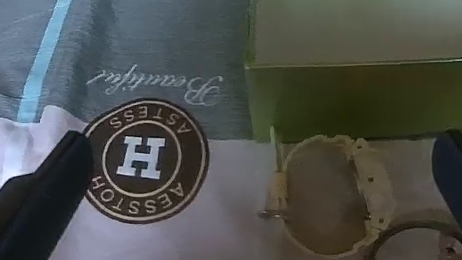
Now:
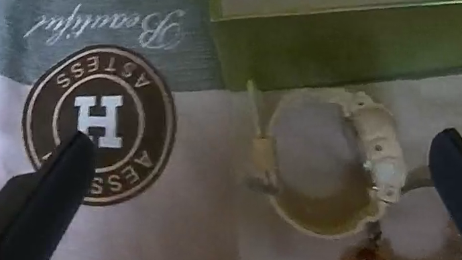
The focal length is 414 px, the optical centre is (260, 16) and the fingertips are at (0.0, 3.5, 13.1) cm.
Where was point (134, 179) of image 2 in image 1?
[167, 204]
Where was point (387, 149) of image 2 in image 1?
[379, 182]
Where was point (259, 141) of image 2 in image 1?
[275, 174]
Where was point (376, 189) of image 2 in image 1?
[370, 217]
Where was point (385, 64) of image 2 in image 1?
[388, 124]
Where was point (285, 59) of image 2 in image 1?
[304, 113]
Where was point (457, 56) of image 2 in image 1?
[452, 120]
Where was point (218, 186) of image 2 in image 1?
[239, 215]
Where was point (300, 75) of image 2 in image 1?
[315, 129]
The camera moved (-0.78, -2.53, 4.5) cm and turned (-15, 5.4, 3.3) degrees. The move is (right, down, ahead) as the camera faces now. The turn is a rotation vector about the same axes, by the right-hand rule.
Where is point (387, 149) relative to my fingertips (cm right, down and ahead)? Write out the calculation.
Match in image 1: (379, 182)
Lens distortion: too large to triangulate
Estimated depth: about 15.0 cm
Right of the camera: about 4.9 cm
Down from the camera: about 5.2 cm
Offset = (right, down, depth) - fingertips = (4.9, 5.2, 15.0) - (0.0, 3.5, 13.1) = (4.9, 1.7, 1.9) cm
Would closing now pinch that exact spot? no
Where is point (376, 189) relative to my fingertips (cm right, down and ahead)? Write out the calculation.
Match in image 1: (370, 217)
Lens distortion: too large to triangulate
Estimated depth: about 15.1 cm
Right of the camera: about 4.6 cm
Down from the camera: about 6.9 cm
Offset = (right, down, depth) - fingertips = (4.6, 6.9, 15.1) - (0.0, 3.5, 13.1) = (4.6, 3.4, 2.0) cm
Would closing now pinch that exact spot? no
